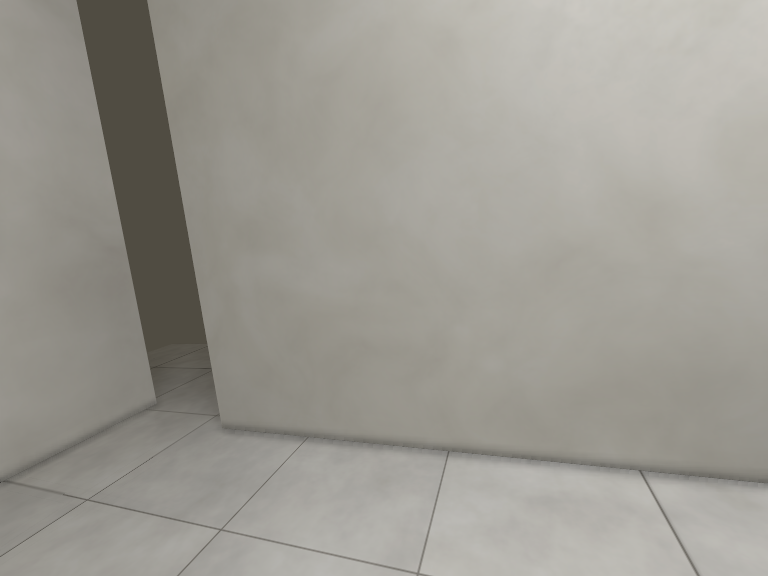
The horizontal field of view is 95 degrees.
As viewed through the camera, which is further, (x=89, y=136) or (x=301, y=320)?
(x=89, y=136)

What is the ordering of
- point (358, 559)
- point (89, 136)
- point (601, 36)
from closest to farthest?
point (358, 559)
point (601, 36)
point (89, 136)

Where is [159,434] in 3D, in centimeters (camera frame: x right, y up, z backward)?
(-79.7, -52.0, -124.8)

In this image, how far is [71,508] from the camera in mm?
904

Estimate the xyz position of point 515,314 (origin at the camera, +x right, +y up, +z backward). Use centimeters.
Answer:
(32.3, -6.5, -86.3)

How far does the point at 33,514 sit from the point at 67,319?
615 millimetres

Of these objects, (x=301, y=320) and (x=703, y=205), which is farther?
(x=301, y=320)

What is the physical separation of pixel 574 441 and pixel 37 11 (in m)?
2.139

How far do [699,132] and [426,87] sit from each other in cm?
57.0

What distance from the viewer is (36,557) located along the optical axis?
0.758 m

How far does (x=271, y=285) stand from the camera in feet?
3.545

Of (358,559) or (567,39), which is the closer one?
(358,559)

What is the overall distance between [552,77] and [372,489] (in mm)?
1030

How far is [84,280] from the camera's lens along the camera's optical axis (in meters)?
1.289

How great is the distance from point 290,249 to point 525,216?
646 mm

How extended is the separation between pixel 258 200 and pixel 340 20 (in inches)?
20.32

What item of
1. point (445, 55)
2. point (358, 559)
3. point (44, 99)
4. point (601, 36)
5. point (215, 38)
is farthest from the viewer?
point (44, 99)

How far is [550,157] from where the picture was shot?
0.785 metres

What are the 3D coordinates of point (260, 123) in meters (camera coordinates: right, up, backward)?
(-0.353, 0.470, -1.004)

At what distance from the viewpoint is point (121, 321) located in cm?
140.4

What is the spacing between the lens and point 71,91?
1.281 meters

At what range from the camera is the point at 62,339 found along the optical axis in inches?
47.88

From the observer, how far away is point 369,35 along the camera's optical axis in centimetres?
86.9
